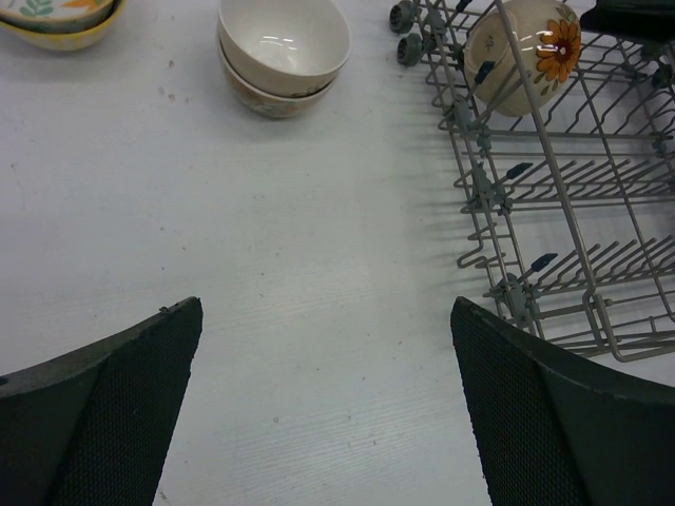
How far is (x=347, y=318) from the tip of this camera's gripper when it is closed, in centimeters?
24.4

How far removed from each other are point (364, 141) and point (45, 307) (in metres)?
0.331

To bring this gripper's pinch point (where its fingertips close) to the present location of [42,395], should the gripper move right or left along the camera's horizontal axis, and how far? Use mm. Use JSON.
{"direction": "left", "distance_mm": 46}

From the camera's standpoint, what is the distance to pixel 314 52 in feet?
1.302

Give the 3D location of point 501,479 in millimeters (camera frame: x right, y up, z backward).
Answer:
(39, -56, -101)

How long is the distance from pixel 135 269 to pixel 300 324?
0.483ft

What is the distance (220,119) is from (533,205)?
1.211 ft

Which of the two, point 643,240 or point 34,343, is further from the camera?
point 643,240

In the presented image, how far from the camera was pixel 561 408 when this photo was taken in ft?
0.235

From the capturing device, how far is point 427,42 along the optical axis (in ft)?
1.519

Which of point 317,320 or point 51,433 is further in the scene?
point 317,320

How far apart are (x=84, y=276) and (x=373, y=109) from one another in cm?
33.4

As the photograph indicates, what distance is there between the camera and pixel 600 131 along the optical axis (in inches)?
21.66

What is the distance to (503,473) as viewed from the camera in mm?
100

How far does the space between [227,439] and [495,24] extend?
0.451 meters

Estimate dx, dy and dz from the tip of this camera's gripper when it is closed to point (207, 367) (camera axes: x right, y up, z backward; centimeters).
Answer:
(-10.5, -6.8, -19.2)

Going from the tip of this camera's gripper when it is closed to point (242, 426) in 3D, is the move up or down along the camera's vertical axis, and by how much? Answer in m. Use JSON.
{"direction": "down", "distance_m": 0.116}

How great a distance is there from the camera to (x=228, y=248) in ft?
1.218

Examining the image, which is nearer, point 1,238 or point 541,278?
point 1,238

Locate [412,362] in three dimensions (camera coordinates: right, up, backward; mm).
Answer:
(67, -103, -400)

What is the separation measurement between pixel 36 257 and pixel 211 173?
0.512ft

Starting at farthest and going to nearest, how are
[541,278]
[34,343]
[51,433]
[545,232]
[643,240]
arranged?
[643,240], [545,232], [541,278], [34,343], [51,433]

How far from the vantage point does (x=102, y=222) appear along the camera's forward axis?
1.125ft

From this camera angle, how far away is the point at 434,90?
504 mm

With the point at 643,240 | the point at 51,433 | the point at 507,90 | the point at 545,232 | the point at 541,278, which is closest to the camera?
the point at 51,433

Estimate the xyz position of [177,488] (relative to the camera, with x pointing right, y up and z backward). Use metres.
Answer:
(-0.127, -0.177, -0.310)

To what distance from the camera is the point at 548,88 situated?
40.0 centimetres
